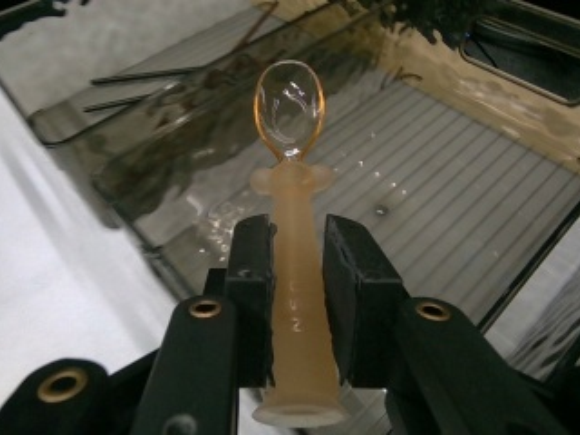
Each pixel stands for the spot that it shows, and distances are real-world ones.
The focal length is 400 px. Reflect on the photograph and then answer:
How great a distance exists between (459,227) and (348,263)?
18.3 cm

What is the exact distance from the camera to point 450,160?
0.889 ft

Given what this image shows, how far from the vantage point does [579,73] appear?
0.249 metres

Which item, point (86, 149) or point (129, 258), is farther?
point (129, 258)

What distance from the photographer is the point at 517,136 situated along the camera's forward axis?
0.921 feet

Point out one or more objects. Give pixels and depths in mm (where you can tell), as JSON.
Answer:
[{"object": "small amber translucent spoon", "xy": [296, 299]}, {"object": "ribbed bin floor", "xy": [435, 182], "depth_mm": 260}]

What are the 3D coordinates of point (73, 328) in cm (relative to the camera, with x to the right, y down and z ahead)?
(-11.8, 6.1, 20.4)

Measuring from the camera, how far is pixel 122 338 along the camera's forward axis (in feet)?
0.661

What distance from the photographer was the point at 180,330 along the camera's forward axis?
2.40 inches

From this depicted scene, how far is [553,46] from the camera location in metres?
0.249

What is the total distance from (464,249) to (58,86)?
0.321 metres

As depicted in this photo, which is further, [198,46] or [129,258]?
[198,46]

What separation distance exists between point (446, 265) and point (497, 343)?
0.149 ft

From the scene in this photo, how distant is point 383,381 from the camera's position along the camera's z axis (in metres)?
0.076

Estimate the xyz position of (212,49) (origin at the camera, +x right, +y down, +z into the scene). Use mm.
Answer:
(-70, -150, 348)

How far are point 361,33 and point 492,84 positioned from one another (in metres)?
0.103

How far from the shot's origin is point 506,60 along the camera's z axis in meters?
0.271

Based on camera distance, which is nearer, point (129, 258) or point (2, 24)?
point (129, 258)
